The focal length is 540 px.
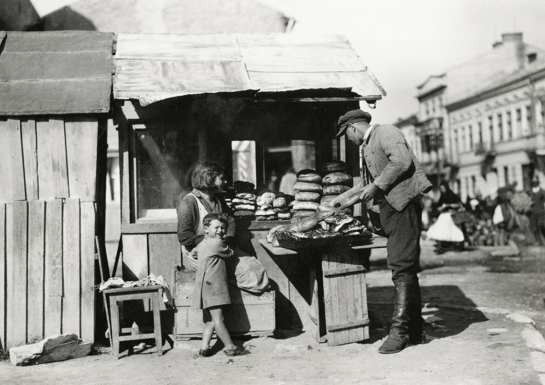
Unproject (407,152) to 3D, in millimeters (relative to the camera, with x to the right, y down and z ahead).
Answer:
(1337, -391, 5320)

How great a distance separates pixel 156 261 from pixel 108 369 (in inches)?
60.8

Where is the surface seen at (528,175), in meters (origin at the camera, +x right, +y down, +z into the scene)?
(16.64, -1.11, 34.94)

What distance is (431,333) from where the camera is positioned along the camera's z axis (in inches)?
244

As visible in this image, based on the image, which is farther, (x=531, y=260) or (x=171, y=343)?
(x=531, y=260)

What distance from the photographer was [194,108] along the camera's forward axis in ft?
21.6

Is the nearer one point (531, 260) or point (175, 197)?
point (175, 197)

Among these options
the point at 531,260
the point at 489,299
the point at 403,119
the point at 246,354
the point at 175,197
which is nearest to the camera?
the point at 246,354

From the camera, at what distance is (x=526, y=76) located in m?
33.5

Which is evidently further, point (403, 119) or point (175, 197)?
point (403, 119)

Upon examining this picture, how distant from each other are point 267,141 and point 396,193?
227 centimetres

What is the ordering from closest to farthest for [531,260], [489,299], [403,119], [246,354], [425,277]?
[246,354] < [489,299] < [425,277] < [531,260] < [403,119]

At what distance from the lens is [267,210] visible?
6.62 metres

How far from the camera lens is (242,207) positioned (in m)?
6.58

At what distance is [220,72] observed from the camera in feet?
21.5

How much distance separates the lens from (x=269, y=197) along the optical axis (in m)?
6.69

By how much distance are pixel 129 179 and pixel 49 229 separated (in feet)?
3.64

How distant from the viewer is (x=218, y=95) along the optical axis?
612cm

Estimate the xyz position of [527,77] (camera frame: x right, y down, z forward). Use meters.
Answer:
(15.92, -7.14, 33.53)

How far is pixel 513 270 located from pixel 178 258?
9153mm

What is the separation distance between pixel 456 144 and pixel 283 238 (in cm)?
4592

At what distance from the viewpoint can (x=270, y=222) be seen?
6.60 meters

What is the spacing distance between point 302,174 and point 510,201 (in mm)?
13799
